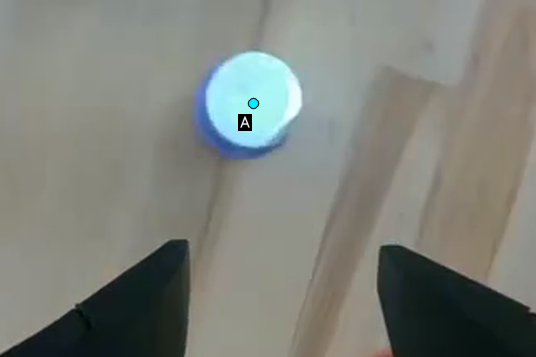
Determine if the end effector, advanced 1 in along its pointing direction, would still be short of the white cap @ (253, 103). yes
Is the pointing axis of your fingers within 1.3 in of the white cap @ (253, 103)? yes
